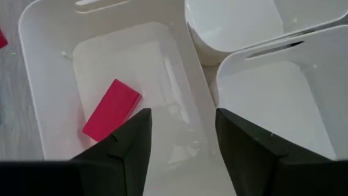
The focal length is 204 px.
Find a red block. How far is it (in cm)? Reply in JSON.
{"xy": [110, 109], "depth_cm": 20.0}
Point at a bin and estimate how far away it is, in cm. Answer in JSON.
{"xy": [47, 83], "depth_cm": 17.4}
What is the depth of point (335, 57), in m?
0.196
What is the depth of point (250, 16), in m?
0.251
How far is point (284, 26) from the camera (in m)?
0.246
